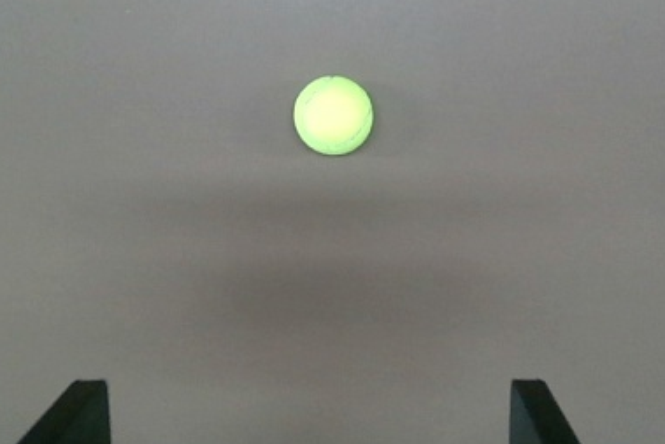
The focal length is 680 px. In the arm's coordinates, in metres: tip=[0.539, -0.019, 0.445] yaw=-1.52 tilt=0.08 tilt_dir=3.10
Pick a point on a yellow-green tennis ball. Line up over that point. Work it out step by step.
Yellow-green tennis ball: at (332, 107)
Spot straight below the gripper: (345, 127)
Offset right in the picture ≈ -0.010 m
Offset up in the picture ≈ 0.017 m
Picture right, in the arm's axes = (cos(yaw), sin(yaw)) = (cos(-1.52), sin(-1.52)) = (0.051, -0.999)
Picture up, in the arm's axes = (-sin(yaw), cos(yaw)) = (0.999, 0.051)
Move = offset right · picture right + offset up · picture up = -0.010 · (0.051, -0.999) + 0.017 · (0.999, 0.051) = (0.016, 0.011) m
Goal = tip + move = (0.539, -0.019) + (0.016, 0.011) = (0.555, -0.008) m
Distance to move = √(0.016² + 0.011²) = 0.019 m
Lined up already (within 0.02 m)? 0.019 < 0.02, so yes
